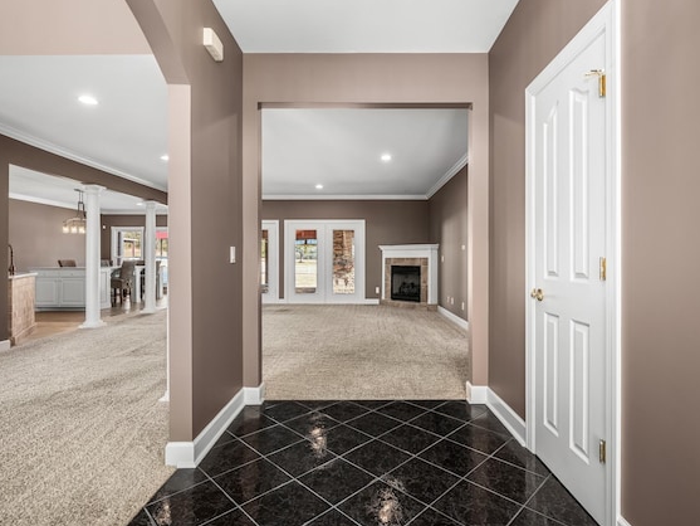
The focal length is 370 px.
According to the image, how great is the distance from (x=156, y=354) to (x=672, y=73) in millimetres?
4810

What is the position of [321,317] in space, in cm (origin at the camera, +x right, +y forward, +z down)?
(-54, 701, 103)

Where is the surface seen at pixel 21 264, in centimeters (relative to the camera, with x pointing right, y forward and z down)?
(-810, 927, 4)

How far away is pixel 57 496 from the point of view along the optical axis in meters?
1.72

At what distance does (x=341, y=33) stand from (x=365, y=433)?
267cm

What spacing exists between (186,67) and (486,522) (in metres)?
2.53

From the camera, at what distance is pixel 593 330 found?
152 centimetres

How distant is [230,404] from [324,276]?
6.71 m

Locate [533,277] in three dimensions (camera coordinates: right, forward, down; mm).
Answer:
(1042, 2091, 81)

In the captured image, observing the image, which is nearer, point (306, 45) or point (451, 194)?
point (306, 45)

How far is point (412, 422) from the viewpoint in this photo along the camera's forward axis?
8.18 feet

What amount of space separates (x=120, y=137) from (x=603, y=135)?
5.47 m

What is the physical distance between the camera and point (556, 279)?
1843mm

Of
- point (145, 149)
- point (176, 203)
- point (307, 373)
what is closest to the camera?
point (176, 203)

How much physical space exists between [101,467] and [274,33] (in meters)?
2.84

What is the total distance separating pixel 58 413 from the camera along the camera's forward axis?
267 cm

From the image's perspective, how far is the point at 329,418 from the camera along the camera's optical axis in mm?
2567

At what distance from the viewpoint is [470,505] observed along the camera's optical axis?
5.40 feet

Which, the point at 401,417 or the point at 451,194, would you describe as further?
the point at 451,194

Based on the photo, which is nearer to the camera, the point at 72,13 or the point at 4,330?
the point at 72,13

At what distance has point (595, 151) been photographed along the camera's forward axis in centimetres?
151

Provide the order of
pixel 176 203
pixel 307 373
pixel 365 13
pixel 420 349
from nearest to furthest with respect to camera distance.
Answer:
pixel 176 203 → pixel 365 13 → pixel 307 373 → pixel 420 349

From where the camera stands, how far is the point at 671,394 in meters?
1.13
